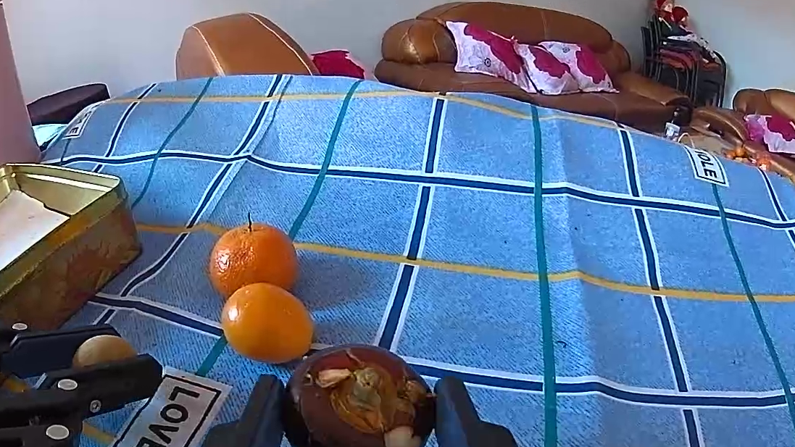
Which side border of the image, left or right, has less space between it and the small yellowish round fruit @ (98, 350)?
left
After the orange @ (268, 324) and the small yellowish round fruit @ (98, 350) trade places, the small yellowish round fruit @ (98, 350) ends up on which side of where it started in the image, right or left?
right
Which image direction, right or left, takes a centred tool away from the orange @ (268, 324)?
right
